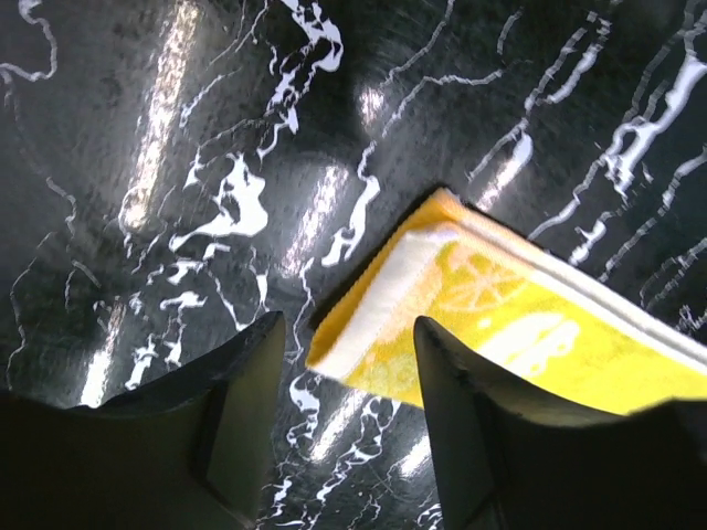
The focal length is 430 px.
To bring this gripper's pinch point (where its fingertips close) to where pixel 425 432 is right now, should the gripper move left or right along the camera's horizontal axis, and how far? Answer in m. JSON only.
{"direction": "right", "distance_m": 0.021}

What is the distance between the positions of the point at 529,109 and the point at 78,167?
19.5 centimetres

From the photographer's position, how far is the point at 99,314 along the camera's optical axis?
8.69 inches

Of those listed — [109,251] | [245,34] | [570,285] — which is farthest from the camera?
[570,285]

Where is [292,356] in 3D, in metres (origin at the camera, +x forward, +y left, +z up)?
(0.254, 0.037, -0.051)

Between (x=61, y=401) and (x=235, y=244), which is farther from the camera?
(x=61, y=401)

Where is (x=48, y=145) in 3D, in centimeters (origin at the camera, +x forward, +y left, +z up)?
(17.2, 12.4, 5.0)

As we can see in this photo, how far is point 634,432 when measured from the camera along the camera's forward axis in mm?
36

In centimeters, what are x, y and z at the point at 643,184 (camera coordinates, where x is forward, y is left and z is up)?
(21.9, -14.8, 4.3)

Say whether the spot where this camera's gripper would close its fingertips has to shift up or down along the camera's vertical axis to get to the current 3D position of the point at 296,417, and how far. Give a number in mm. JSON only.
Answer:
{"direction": "down", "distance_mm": 80}

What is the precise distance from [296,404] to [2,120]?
21.0cm

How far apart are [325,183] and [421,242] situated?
0.175 feet

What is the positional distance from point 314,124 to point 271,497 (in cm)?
29.1

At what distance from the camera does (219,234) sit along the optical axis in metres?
0.204

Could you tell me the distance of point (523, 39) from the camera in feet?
0.567

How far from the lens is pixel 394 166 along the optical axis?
0.196 meters

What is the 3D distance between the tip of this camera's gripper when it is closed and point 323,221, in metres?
0.073

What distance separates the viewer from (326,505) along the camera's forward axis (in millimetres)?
353

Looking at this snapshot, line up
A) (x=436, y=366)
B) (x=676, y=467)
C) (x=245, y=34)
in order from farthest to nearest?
(x=245, y=34), (x=436, y=366), (x=676, y=467)

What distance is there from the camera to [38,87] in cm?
16.1

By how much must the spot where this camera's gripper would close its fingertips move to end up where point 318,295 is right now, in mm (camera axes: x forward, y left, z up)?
(82, 18, 5)

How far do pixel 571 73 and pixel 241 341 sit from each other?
0.175m

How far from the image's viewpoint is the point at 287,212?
20.2 centimetres

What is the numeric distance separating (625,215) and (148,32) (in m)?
0.239

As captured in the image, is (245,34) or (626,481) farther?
(245,34)

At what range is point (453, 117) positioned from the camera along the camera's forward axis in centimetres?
18.7

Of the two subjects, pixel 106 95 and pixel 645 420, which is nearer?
pixel 645 420
